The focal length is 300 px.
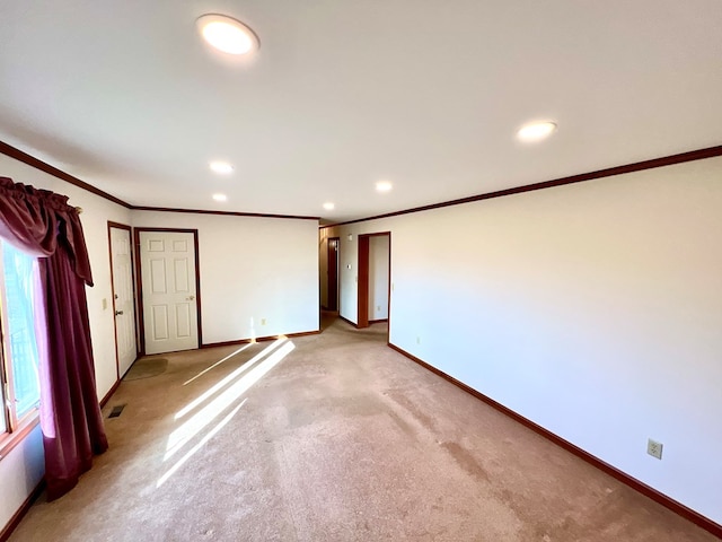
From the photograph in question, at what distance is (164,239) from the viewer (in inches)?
178

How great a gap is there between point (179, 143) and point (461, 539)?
9.31ft

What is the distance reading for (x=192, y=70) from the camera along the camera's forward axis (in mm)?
1046

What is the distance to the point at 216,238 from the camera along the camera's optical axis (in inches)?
191

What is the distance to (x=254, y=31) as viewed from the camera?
33.6 inches

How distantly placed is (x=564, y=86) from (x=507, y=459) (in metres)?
2.58

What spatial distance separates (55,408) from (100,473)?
0.61m

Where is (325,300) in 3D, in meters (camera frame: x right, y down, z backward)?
(-0.98, 0.82, -8.23)

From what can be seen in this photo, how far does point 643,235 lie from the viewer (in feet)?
6.79

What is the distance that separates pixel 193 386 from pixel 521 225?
4048 mm

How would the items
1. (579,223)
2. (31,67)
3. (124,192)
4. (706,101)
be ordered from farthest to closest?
(124,192) > (579,223) > (706,101) > (31,67)

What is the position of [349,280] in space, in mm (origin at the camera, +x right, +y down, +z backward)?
(-267, 216, -6727)

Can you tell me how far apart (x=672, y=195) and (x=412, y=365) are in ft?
10.8

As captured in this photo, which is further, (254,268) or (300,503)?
(254,268)

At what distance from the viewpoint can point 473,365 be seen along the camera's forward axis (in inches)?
136

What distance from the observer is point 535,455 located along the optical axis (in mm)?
2451

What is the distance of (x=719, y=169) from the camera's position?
5.73ft

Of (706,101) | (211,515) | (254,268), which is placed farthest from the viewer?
(254,268)

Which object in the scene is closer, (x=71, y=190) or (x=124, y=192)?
(x=71, y=190)

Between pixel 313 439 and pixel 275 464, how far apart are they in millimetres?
383

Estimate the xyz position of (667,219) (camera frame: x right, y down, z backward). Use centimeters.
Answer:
(201, -34, -196)

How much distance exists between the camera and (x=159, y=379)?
373cm

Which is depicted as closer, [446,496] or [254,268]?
[446,496]
